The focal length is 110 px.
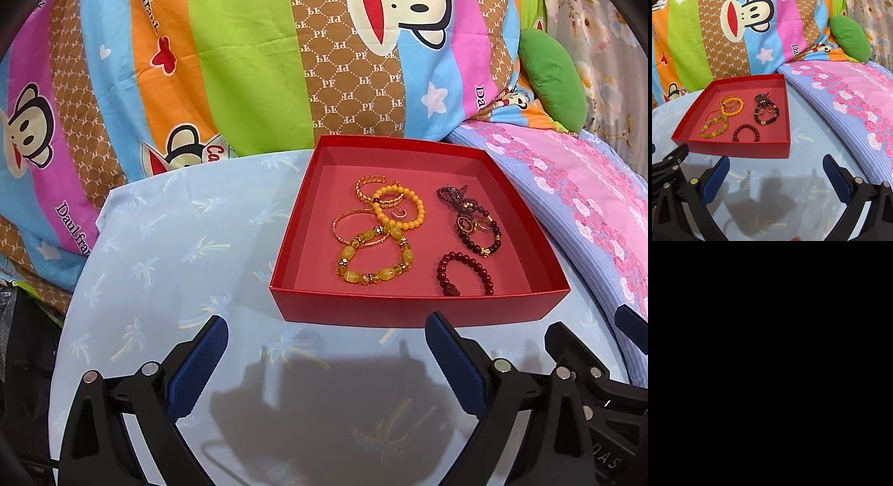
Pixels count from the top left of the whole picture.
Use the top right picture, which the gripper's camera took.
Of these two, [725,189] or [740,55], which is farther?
[740,55]

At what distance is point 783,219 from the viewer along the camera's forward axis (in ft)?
0.38

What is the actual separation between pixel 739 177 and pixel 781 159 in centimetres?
7.8

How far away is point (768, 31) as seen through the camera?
31.8 centimetres

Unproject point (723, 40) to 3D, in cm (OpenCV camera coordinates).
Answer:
(-16.6, -27.1, 28.9)

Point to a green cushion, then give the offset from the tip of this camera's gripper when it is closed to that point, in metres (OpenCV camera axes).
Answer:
(850,39), offset (0.435, -0.518, 0.293)

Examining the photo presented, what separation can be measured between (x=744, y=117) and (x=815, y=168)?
18.9 centimetres

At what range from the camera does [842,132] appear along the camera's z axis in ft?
0.60

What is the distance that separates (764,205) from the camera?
134 mm

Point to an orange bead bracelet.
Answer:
(732,107)

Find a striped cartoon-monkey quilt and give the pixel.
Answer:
[701,37]

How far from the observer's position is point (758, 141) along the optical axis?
217 mm

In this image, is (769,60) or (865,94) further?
(769,60)

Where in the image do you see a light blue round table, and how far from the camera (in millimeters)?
(812, 148), 198 millimeters

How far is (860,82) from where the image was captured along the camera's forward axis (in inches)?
12.03

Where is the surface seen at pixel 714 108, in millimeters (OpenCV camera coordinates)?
(-171, -35, 305)

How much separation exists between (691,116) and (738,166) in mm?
186

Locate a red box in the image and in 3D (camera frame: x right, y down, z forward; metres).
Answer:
[731,148], at (-0.066, 0.043, 0.169)

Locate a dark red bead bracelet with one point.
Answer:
(746,132)

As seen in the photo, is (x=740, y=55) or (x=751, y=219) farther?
(x=740, y=55)

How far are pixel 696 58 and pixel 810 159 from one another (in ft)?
1.52

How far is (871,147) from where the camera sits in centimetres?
14.3

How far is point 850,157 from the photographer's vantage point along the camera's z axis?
171 millimetres
